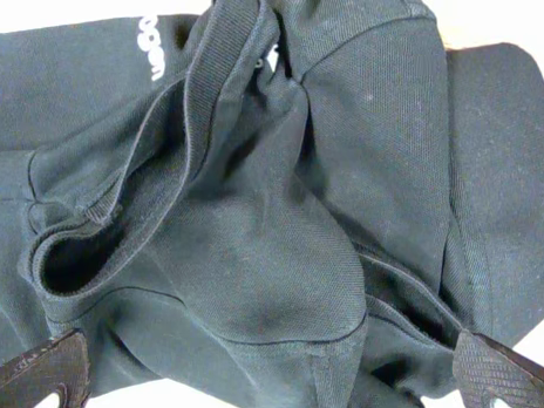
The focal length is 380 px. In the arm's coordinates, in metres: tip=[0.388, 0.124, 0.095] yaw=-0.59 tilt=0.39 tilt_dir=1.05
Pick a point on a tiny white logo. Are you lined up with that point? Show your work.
Tiny white logo: at (149, 36)
Spot straight below the gripper: (286, 270)
Gap right in the image ≈ -0.066 m
Gap up in the image ≈ 0.115 m
Image right, in the arm's axes = (cos(yaw), sin(yaw)) = (cos(-0.59), sin(-0.59)) = (0.831, -0.556)
Image up, in the arm's axes = (-sin(yaw), cos(yaw)) = (0.556, 0.831)
Move = gap right · image right + gap up · image up = -0.066 · (0.831, -0.556) + 0.115 · (0.556, 0.831) = (0.009, 0.132) m
Target = tip + move = (0.388, 0.124) + (0.009, 0.132) = (0.397, 0.256) m
Length of the move = √(0.009² + 0.132²) = 0.132 m
Lined up (within 0.02 m)? 0.132 ≥ 0.02, so no
